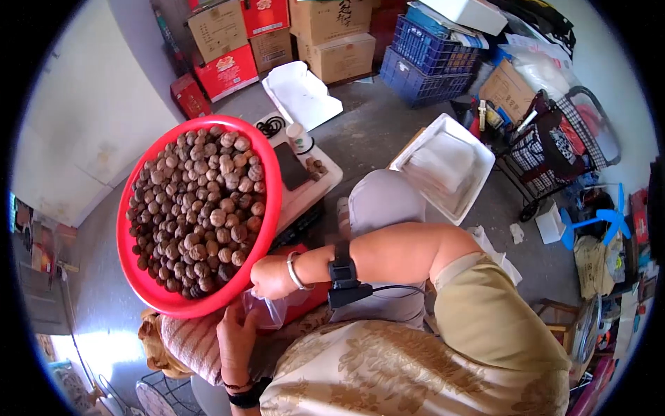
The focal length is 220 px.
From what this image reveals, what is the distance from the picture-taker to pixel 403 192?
1.093ft

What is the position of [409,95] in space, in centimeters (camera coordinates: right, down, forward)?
(42.7, -63.8, 103.6)

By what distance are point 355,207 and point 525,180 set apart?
1.05m

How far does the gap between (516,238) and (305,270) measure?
1.18 m

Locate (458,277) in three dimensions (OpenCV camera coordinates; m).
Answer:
(0.143, 0.079, 0.206)

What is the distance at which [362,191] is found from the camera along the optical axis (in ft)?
1.19

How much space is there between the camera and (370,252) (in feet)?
0.92

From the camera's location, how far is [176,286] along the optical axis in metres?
0.38

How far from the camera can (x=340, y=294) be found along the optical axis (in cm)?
31.9

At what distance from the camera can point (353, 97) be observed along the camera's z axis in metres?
1.13

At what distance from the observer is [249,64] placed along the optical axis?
99.4 cm

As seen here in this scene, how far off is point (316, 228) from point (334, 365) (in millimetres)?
632

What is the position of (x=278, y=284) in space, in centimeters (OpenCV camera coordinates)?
(-8.0, 11.1, 29.5)

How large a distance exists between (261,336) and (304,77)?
130.3 centimetres

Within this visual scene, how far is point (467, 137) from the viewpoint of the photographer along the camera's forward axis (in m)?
0.59

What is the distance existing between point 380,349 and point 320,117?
1.03 meters

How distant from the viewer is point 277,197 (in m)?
0.42

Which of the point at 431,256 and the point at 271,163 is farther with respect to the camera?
the point at 271,163

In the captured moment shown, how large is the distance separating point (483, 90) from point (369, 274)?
5.083 ft
